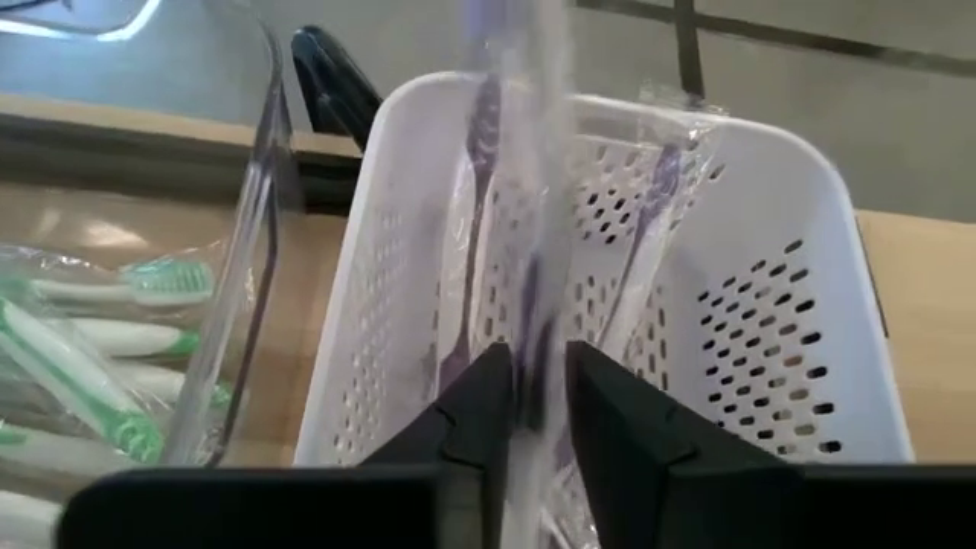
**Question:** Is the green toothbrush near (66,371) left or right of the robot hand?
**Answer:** left

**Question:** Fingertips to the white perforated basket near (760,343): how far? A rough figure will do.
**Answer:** 11 cm

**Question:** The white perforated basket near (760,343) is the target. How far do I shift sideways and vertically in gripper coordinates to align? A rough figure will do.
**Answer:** 9 cm right, 3 cm down

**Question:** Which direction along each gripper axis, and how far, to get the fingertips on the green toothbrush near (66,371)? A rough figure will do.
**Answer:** 15 cm left, 3 cm down, 4 cm forward

